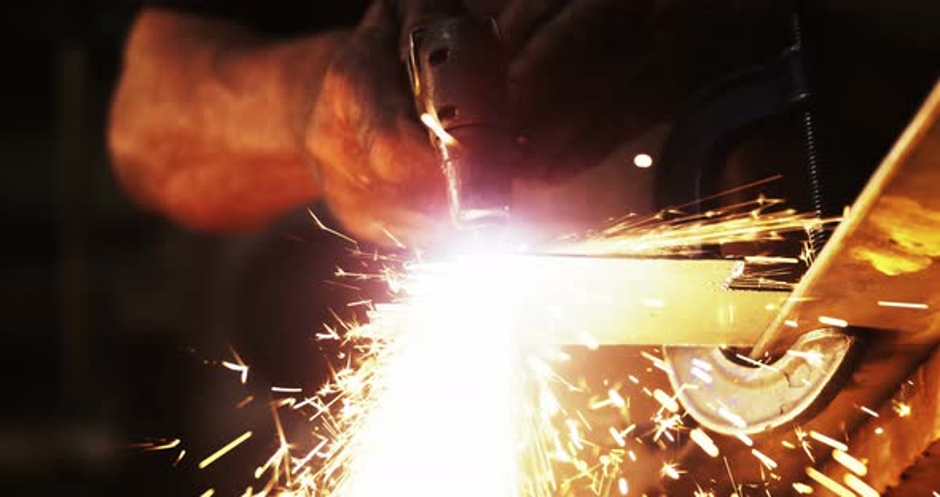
From where the picture was taken, the welding torch located at (x=464, y=112) is about 59.9 cm away.
The segment joining the welding torch located at (x=464, y=112) and the metal workpiece located at (x=598, y=300) has a length of 9.8 cm.
The metal workpiece located at (x=598, y=300) is at a depth of 58.9 cm.
The physical width of the welding torch located at (x=464, y=112) comes out to 3.8 cm.
